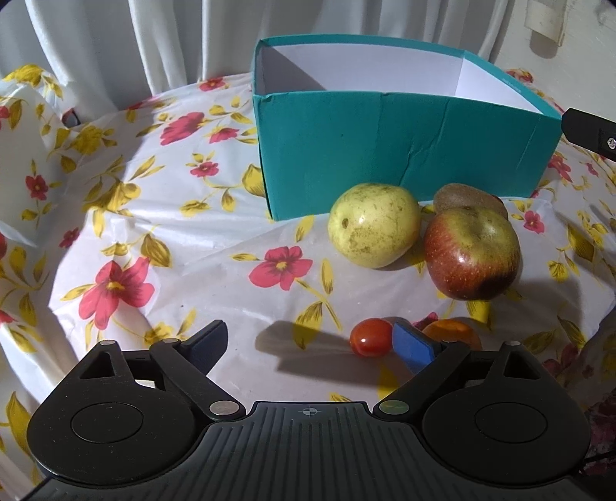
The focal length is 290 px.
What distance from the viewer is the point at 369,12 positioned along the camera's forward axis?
1.348 feet

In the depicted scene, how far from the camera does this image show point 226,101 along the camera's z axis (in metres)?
0.391

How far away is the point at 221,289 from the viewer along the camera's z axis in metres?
0.201

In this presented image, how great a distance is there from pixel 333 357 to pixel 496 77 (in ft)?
1.220

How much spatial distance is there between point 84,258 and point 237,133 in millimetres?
229

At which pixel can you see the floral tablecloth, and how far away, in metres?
[161,216], 0.247 metres

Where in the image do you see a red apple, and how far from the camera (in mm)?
(472, 254), 150 mm

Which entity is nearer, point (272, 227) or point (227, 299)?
point (227, 299)

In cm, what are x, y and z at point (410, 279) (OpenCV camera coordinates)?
(7.5, 1.8, 20.2)

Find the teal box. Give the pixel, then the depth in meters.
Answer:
(385,147), 0.187 meters

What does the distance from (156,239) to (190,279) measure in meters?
0.059

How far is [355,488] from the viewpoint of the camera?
38 millimetres

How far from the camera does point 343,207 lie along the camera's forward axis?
180mm

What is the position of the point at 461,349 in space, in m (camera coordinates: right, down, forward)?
(0.054, 0.033, 0.087)

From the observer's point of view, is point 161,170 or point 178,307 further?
point 161,170

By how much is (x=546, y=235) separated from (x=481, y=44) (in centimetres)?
63.4

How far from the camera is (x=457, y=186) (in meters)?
0.206

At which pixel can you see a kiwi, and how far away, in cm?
[458,197], 20.1 cm

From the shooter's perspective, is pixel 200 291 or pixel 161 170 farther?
pixel 161 170

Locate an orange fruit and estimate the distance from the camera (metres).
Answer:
[451, 333], 0.141 metres

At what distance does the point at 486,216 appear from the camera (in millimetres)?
163

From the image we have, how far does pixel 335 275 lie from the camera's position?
0.206m

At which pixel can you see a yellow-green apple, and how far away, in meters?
(374,224), 0.166 meters
